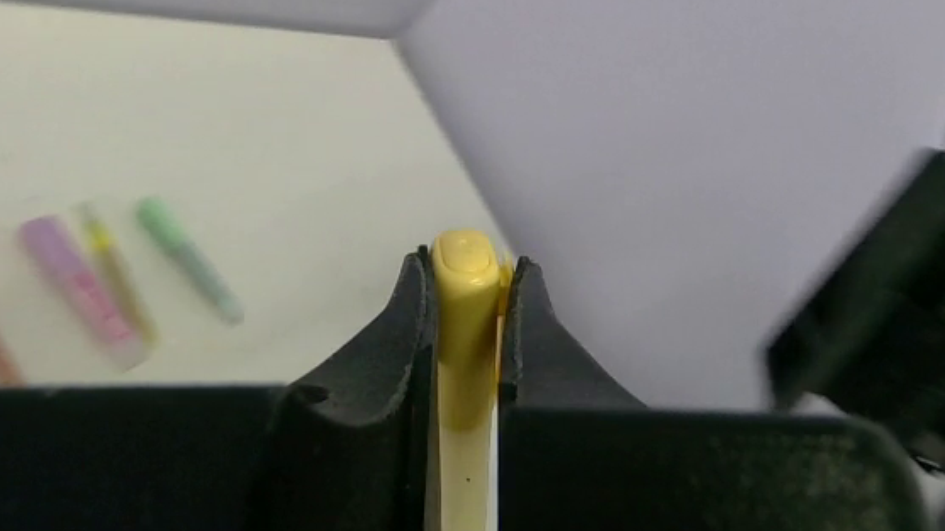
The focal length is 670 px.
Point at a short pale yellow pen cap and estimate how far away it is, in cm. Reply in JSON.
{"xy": [465, 258], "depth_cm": 13.9}
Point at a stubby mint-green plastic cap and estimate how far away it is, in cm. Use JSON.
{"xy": [155, 216], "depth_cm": 51.4}
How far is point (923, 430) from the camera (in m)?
0.234
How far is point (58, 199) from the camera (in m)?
0.481
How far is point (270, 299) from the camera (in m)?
0.570
